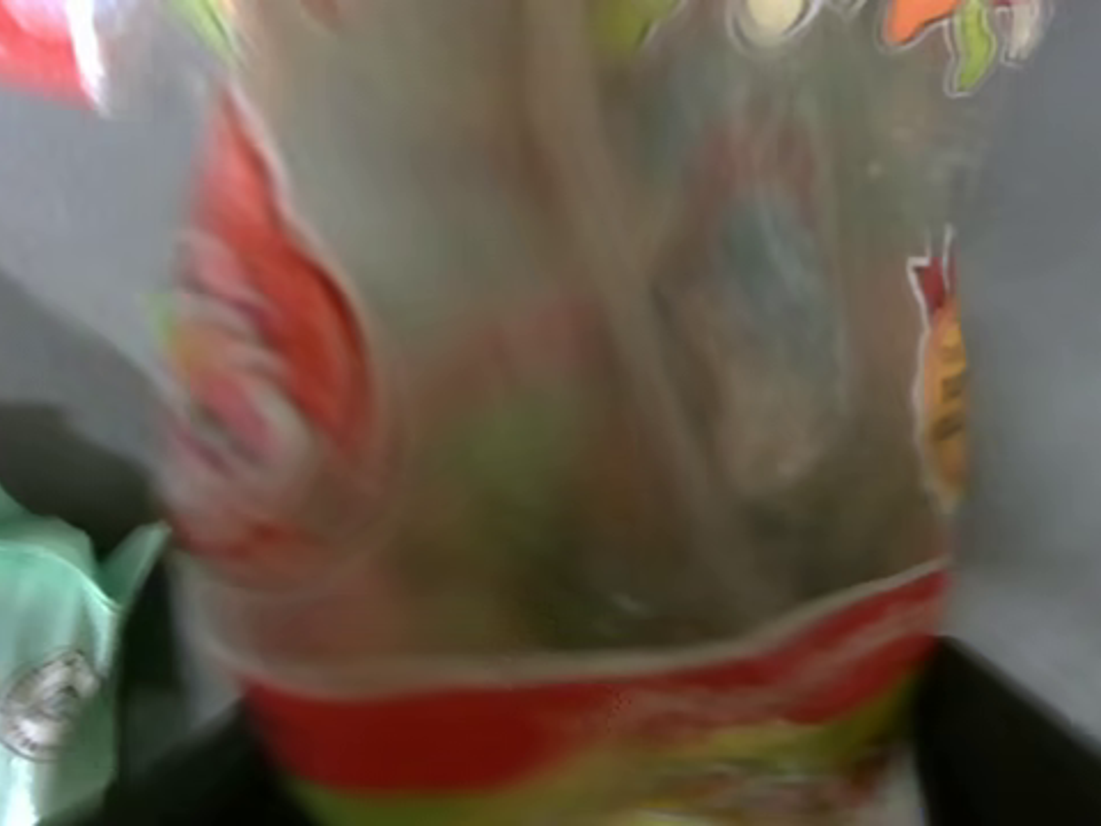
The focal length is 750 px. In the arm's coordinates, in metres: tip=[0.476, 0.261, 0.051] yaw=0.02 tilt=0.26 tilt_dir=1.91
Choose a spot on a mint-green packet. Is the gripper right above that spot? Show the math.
Mint-green packet: pixel (12, 599)
Where the gripper would land: (640, 589)
Error right in the picture ≈ -0.089 m
Error up in the picture ≈ 0.004 m
Picture right, in the arm's axes = (cos(yaw), sin(yaw)) = (cos(0.02), sin(0.02)) = (1.000, 0.020)
Picture up, in the arm's axes = (-sin(yaw), cos(yaw)) = (-0.020, 1.000)
Move = error right × picture right + error up × picture up = -0.089 × (1.000, 0.020) + 0.004 × (-0.020, 1.000) = (-0.089, 0.002) m
Target = tip + move = (0.476, 0.261) + (-0.089, 0.002) = (0.387, 0.263) m
Distance to move = √((-0.089)² + 0.002²) = 0.089 m
Lined up (within 0.02 m)? 0.089 ≥ 0.02, so no
